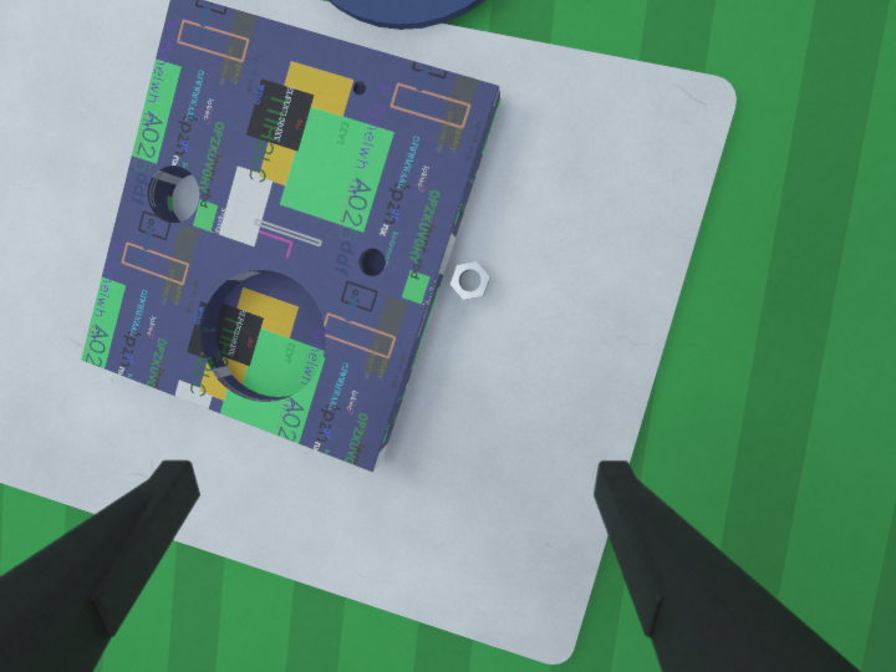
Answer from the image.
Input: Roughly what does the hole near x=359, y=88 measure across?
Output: Around 0.2 inches.
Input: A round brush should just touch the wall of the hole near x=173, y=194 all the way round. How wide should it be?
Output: Around 0.8 inches.
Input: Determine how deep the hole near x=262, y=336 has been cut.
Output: Around 0.4 inches.
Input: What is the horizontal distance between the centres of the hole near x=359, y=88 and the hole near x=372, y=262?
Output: Around 2.4 inches.
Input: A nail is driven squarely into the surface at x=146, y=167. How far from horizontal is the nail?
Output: Around 90 degrees.
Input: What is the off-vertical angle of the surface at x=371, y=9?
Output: Around 90 degrees.
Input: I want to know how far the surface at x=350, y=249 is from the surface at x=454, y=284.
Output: Around 1.6 inches.
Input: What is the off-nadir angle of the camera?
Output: Around 9 degrees.
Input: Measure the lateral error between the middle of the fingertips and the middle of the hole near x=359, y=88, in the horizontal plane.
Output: Around 4.6 inches.
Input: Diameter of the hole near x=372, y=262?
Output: Around 0.4 inches.
